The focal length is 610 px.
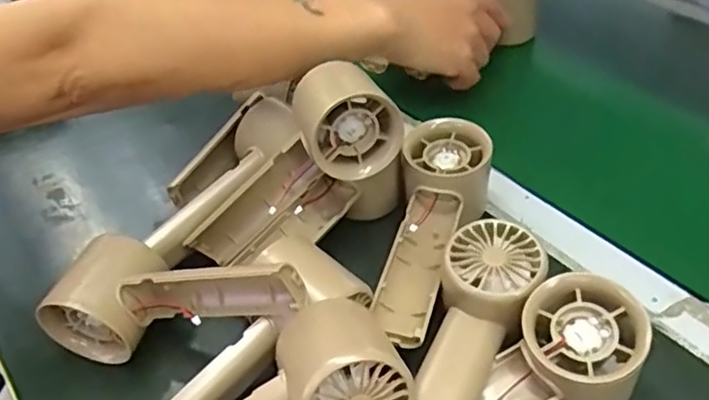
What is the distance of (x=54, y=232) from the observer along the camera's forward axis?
0.449 meters

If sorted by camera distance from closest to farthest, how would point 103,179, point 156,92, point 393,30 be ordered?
point 156,92 → point 393,30 → point 103,179

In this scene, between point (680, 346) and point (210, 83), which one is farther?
point (210, 83)

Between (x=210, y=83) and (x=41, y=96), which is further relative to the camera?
(x=210, y=83)

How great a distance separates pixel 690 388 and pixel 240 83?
0.319 metres

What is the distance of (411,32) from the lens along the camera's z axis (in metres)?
0.438

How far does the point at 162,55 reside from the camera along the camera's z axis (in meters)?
0.353

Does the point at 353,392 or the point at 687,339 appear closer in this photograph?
the point at 353,392

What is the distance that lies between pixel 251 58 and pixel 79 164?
23.2cm

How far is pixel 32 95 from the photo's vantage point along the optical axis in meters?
0.352

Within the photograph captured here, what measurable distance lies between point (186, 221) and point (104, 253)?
0.057m

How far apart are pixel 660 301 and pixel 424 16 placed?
0.809 feet

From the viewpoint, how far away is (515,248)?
329 mm

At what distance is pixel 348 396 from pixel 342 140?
15.7 cm

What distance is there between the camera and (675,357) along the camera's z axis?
334 millimetres

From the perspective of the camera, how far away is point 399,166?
40.2 centimetres

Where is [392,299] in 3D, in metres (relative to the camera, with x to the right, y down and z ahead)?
(0.022, 0.057, 0.348)

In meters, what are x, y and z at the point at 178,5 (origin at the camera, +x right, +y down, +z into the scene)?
(-0.097, -0.107, 0.336)

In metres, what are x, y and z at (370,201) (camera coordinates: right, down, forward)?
(0.011, 0.001, 0.411)

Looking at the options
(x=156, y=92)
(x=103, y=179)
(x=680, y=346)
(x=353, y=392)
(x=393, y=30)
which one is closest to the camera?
(x=353, y=392)

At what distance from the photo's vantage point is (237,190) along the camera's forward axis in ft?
1.250

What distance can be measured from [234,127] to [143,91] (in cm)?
8.2

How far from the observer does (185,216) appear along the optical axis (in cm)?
39.6
